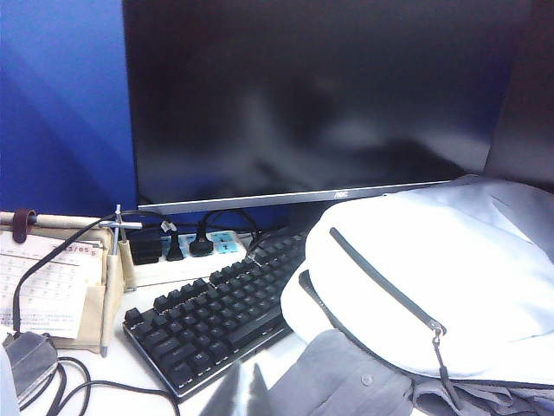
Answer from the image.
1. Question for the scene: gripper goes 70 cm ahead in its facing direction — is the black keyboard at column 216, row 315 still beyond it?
no
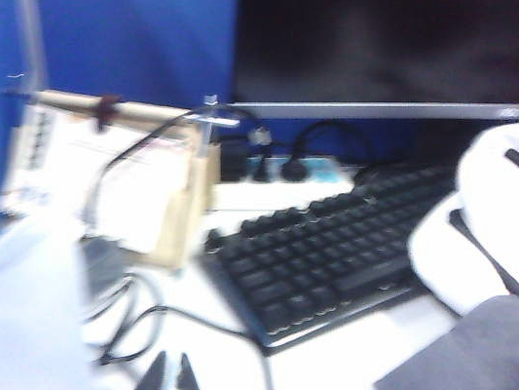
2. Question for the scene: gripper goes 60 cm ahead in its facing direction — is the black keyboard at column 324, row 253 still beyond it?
no
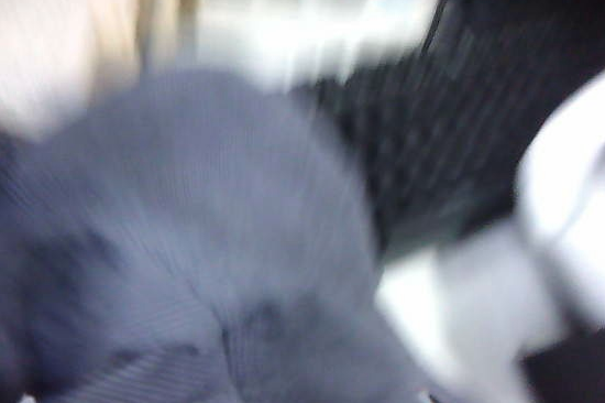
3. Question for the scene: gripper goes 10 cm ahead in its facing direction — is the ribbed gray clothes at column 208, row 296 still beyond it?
no
